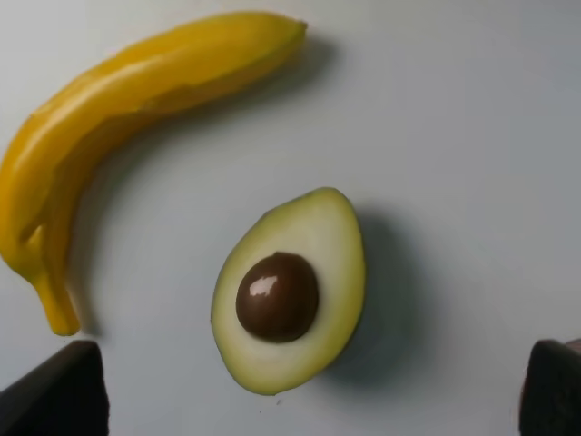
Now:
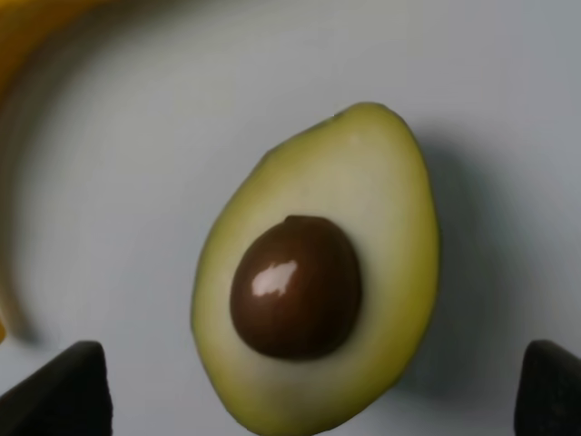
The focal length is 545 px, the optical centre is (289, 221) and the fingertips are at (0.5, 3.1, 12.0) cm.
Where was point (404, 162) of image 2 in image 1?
[345, 223]
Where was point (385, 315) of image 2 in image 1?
[332, 315]
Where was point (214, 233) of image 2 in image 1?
[229, 260]
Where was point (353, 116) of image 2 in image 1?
[317, 195]
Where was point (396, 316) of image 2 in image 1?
[339, 315]
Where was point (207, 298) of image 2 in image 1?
[222, 301]
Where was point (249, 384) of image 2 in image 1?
[245, 357]
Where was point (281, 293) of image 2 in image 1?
[266, 294]
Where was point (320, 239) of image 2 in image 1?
[294, 265]
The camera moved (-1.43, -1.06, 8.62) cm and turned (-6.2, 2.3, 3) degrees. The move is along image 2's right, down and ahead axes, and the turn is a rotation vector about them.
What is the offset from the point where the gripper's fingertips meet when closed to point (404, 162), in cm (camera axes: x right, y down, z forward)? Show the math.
Match in image 1: (345, 223)
Lens distortion: small
With the camera's turn undone = (345, 223) rotated by (6.2, -2.3, -3) degrees = (322, 162)
Shift in x = 322 - 404 = -82 px
Pixels from centre = 322 - 289 = 33 px
Depth = (focal length × move right - pixels from centre × move ahead) / shift = (545 × (-1.43) - 33 × 8.62) / (-82) = (-779.35 - 284.46) / (-82) = -1063.81 / (-82) = 13.0 cm
Right of the camera = (x - centre x) × depth / focal length = (404 - 289) × 13.0 / 545 = 2.7 cm
Down from the camera = (y - centre y) × depth / focal length = (162 - 221) × 13.0 / 545 = -1.4 cm
Offset = (right, down, depth) - fingertips = (2.7, -1.4, 13.0) - (0.5, 3.1, 12.0) = (2.2, -4.5, 1.0) cm
Between the fingers? no
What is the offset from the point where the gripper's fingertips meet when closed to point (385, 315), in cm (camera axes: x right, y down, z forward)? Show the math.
Match in image 1: (332, 315)
Lens distortion: small
With the camera's turn undone = (332, 315) rotated by (6.2, -2.3, -3) degrees = (313, 253)
Shift in x = 313 - 385 = -72 px
Pixels from centre = 313 - 289 = 24 px
Depth = (focal length × move right - pixels from centre × move ahead) / shift = (545 × (-1.43) - 24 × 8.62) / (-72) = (-779.35 - 206.88) / (-72) = -986.23 / (-72) = 13.7 cm
Right of the camera = (x - centre x) × depth / focal length = (385 - 289) × 13.7 / 545 = 2.4 cm
Down from the camera = (y - centre y) × depth / focal length = (315 - 221) × 13.7 / 545 = 2.4 cm
Offset = (right, down, depth) - fingertips = (2.4, 2.4, 13.7) - (0.5, 3.1, 12.0) = (1.9, -0.7, 1.7) cm
Between the fingers? no
